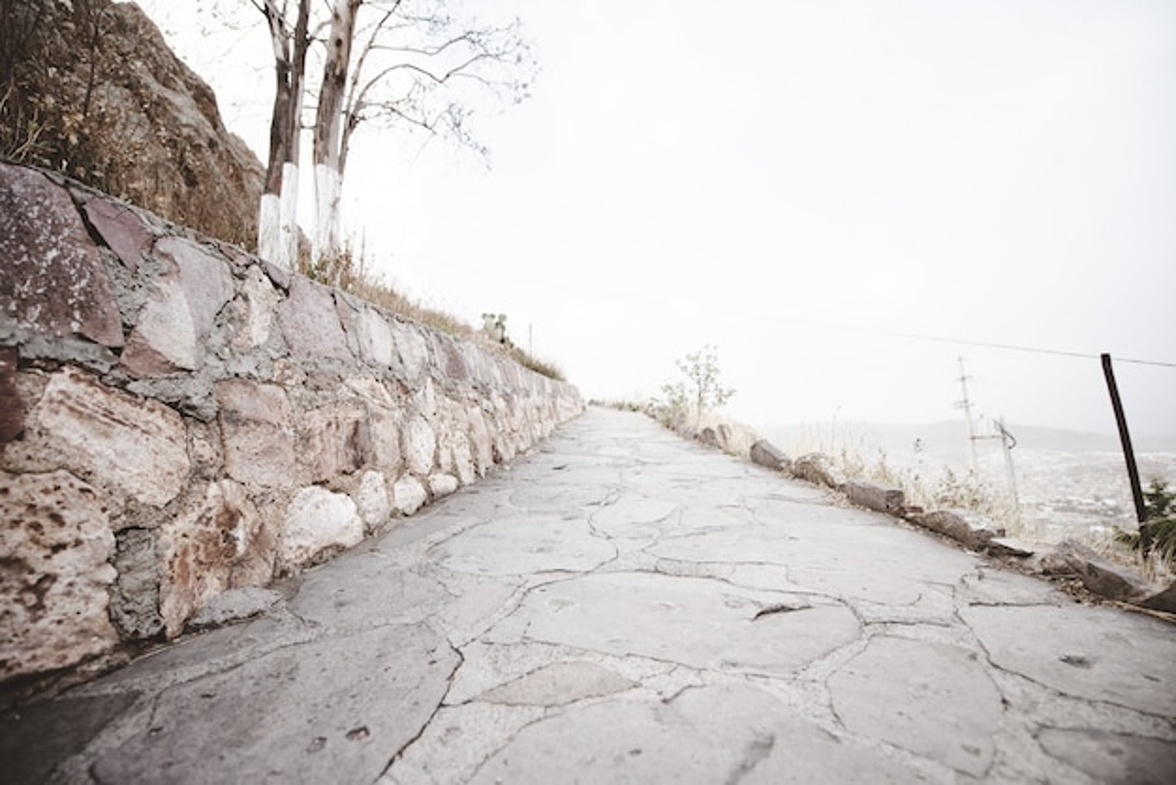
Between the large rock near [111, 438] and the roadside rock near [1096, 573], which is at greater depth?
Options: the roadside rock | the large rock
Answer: the roadside rock
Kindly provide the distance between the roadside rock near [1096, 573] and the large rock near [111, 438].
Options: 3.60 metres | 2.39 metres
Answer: 2.39 metres
